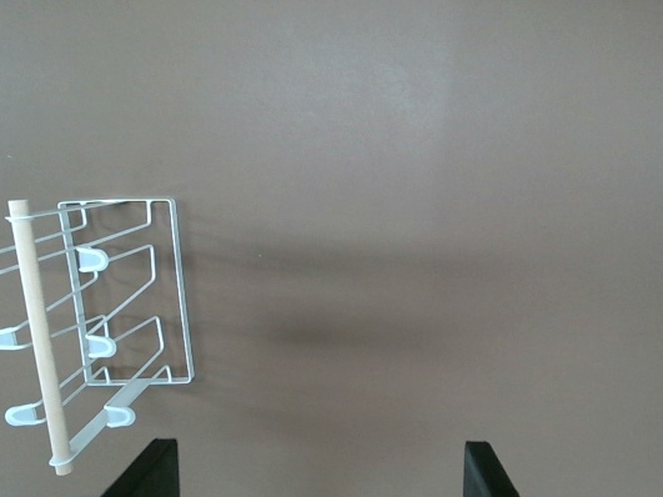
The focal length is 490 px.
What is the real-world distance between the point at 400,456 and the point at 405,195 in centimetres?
33.4

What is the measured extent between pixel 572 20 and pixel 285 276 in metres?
0.420

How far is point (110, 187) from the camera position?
1.868ft

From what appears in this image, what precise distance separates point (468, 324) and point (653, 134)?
295mm

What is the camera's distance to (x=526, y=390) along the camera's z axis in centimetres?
58.4

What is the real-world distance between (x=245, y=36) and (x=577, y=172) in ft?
1.298

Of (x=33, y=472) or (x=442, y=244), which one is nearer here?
(x=442, y=244)

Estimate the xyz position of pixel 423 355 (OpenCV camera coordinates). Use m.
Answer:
(0.113, 0.131, 0.583)

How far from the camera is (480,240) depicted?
1.817 feet

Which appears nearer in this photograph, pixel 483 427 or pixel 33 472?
pixel 483 427

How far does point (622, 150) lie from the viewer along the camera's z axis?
52.6 cm

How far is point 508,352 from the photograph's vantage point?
0.577 metres

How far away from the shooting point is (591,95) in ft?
1.700

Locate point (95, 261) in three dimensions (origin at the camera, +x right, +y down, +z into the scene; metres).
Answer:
(-0.201, 0.012, 0.420)

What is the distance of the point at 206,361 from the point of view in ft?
1.974

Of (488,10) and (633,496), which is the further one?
(633,496)

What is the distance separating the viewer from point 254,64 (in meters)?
0.535
